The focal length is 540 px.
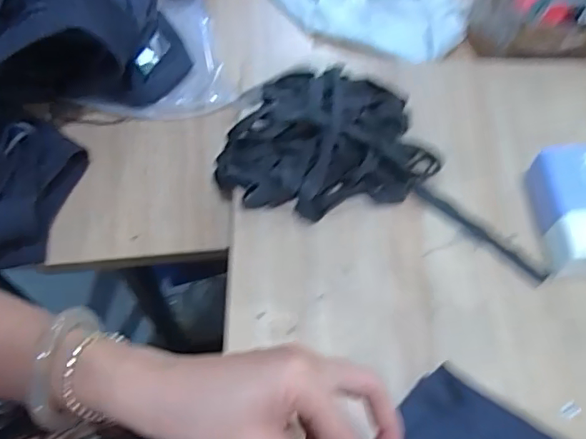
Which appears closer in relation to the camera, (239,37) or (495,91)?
(495,91)

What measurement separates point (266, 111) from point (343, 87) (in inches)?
3.32

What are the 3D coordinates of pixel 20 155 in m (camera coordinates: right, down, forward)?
(-0.279, -0.066, 0.554)

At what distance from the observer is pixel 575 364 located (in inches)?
19.36

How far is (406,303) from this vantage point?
1.686 ft

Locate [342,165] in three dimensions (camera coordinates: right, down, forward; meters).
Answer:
(0.051, -0.055, 0.554)

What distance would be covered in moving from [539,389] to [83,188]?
509mm

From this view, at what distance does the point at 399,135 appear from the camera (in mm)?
577

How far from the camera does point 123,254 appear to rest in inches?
22.78

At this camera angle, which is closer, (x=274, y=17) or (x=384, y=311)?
(x=384, y=311)

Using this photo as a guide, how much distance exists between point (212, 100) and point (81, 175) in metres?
0.177

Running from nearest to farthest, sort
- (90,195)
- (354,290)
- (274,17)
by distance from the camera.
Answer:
(354,290), (90,195), (274,17)

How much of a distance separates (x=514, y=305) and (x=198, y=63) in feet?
1.536

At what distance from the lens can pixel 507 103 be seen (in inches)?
24.44

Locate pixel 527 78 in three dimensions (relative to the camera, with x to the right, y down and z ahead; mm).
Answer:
(274, -165, 639)

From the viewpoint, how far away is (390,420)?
1.001ft

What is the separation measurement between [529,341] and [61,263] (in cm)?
47.1

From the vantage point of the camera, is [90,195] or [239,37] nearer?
[90,195]

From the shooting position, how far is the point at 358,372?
1.008ft

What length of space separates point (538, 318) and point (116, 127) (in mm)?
509

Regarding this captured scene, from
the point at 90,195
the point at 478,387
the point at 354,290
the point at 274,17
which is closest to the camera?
the point at 478,387

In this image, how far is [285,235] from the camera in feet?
1.798

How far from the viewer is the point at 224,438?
0.267 metres
